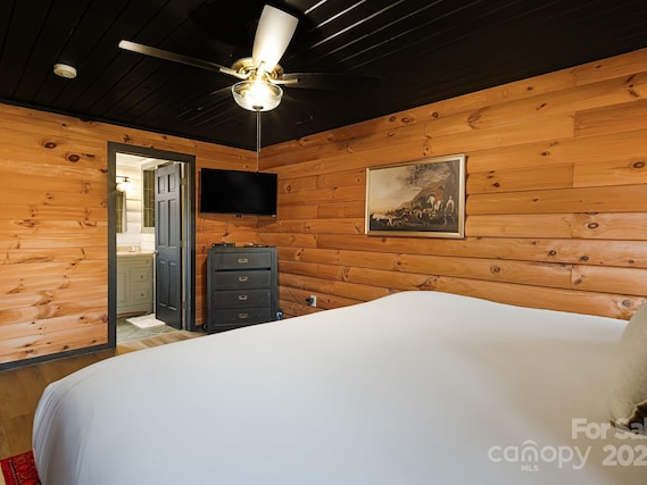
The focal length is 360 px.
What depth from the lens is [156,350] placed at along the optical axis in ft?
4.11

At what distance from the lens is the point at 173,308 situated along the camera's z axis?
4307mm

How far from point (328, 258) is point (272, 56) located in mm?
2281

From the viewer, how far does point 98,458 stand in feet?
2.42

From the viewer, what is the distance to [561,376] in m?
1.04

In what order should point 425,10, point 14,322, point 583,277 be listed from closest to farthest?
point 425,10 < point 583,277 < point 14,322

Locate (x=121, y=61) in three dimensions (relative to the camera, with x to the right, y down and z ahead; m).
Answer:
(-1.29, -1.15, 2.28)

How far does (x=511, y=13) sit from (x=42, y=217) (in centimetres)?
376

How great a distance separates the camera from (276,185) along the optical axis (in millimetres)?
4343

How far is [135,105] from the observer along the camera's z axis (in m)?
3.04

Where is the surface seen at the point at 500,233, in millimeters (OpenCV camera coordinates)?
(1265, -65, 2534)

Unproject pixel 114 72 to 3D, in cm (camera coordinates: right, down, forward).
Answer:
(-142, -116, 244)

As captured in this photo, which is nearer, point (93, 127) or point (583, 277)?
point (583, 277)

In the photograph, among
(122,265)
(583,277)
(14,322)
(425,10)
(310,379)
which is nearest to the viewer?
(310,379)

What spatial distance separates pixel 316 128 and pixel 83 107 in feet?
6.93

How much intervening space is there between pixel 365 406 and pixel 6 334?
11.5 feet

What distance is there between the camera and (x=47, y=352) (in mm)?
3185

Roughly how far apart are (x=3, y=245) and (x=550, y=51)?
13.9 ft

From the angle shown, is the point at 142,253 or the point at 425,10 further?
the point at 142,253

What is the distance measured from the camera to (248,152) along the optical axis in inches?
180

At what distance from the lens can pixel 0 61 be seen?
90.8 inches

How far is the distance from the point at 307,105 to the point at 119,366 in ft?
8.37

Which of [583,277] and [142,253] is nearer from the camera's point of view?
[583,277]
